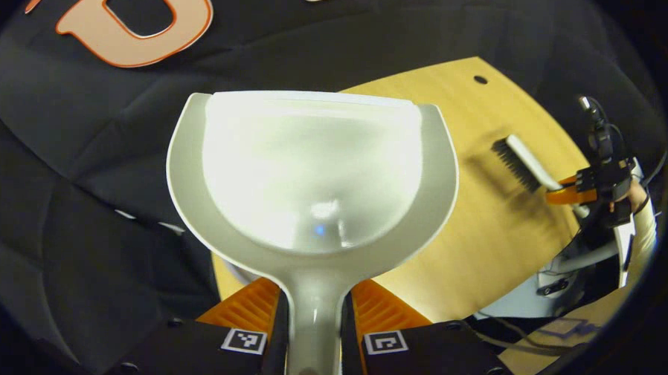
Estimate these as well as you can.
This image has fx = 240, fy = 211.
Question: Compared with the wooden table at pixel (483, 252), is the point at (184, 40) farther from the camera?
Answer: no

